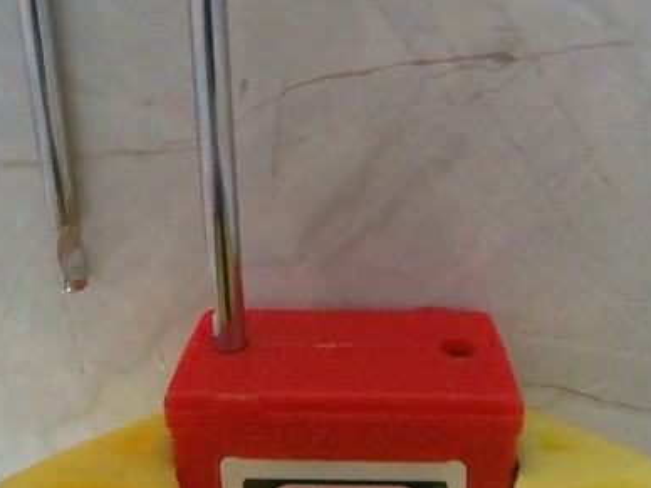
With x counting up from the image's left edge, would assigning the red padlock at x=348, y=470's x to the silver shackle at x=213, y=133 by mistake give an x that is too large or too small?
A) too large B) too small
-> A)
From the camera's view, to catch the red padlock at x=348, y=470 before it topples sideways into the silver shackle at x=213, y=133, put the support on its right or left side?
A) right B) left
-> B)
